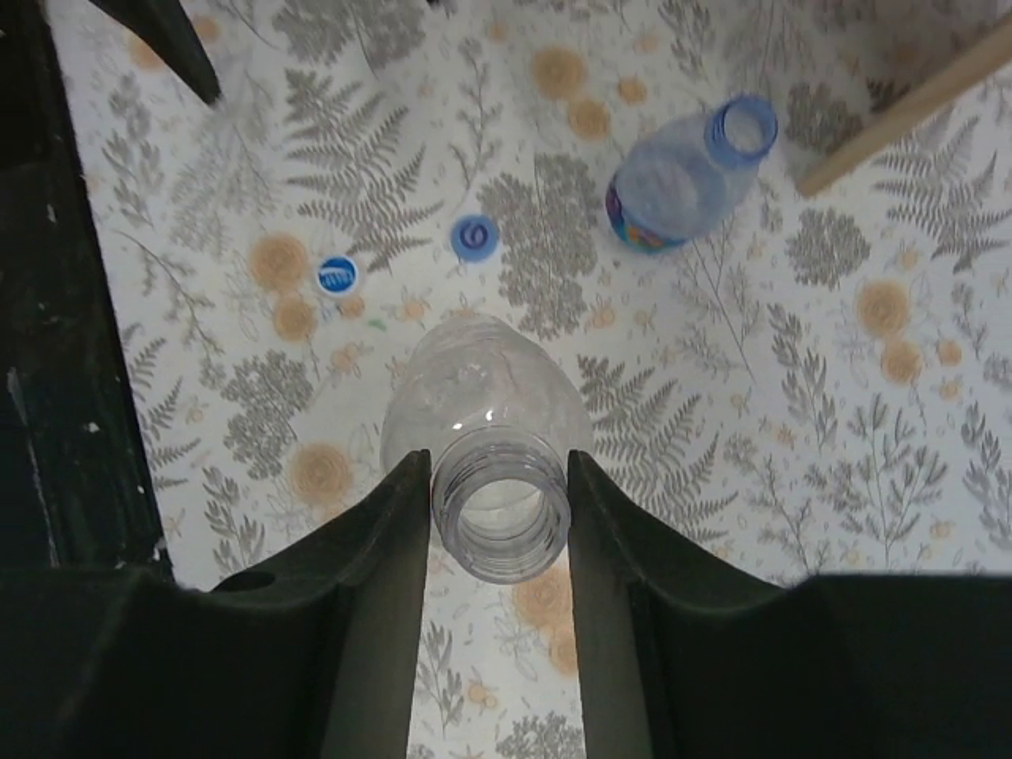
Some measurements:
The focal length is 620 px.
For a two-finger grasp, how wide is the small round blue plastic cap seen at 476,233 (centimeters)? Approx. 3.2cm.
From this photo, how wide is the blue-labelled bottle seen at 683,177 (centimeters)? Approx. 6.2cm.
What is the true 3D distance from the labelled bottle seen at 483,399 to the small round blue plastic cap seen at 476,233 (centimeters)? Approx. 27.8cm.
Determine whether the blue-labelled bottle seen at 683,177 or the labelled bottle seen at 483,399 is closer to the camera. The labelled bottle.
